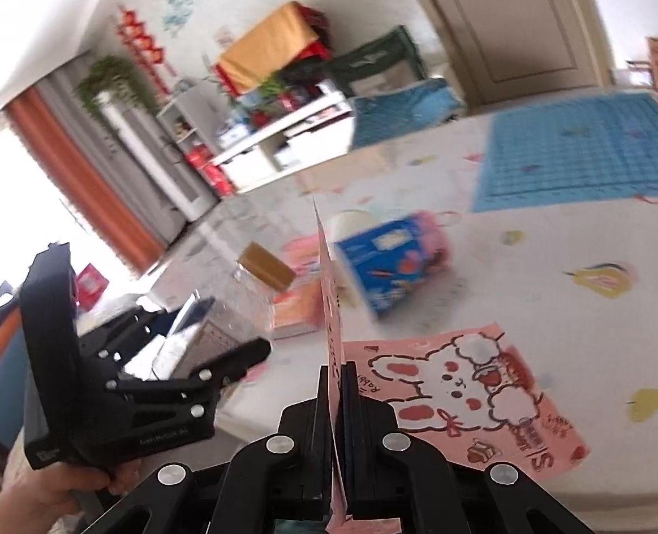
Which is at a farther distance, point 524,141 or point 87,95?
point 87,95

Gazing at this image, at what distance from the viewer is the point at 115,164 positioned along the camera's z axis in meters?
2.831

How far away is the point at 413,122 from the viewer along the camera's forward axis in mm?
1185

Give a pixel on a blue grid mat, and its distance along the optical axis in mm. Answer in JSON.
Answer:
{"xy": [593, 153], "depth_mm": 367}

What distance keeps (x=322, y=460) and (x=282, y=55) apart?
228.5 centimetres

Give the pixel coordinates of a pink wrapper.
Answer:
[330, 289]

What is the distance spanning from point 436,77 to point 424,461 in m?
1.462

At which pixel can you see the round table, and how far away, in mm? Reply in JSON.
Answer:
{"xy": [616, 289], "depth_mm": 232}

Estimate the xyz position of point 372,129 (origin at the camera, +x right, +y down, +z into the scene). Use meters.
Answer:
(0.165, -0.534, 1.260)

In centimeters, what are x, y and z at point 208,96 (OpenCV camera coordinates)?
(-105.3, -150.6, 265.2)

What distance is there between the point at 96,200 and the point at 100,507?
3397mm

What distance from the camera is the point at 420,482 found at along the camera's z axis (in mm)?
61

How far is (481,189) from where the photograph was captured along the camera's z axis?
0.450m

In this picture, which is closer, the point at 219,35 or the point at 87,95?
the point at 219,35

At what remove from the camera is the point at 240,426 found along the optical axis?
0.367 m

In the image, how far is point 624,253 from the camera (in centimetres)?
24.7

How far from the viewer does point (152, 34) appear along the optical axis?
228.0 centimetres

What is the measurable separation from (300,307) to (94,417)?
30.8 centimetres

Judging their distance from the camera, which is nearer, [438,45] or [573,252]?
[573,252]

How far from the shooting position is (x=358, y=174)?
717 millimetres
